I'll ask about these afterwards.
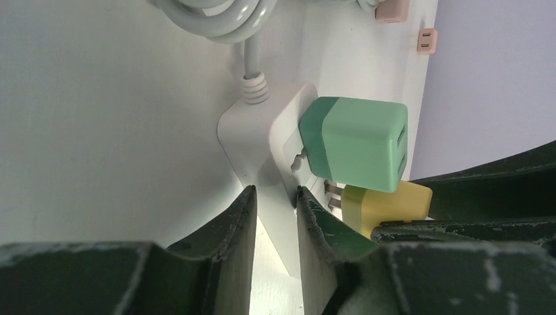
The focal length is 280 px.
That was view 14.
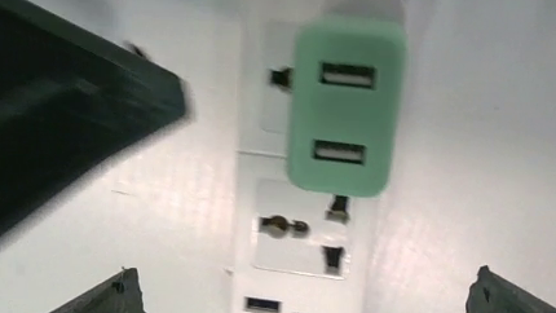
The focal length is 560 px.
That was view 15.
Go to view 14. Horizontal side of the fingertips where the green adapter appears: right
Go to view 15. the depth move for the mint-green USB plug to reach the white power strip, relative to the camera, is farther
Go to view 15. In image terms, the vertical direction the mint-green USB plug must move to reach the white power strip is down.
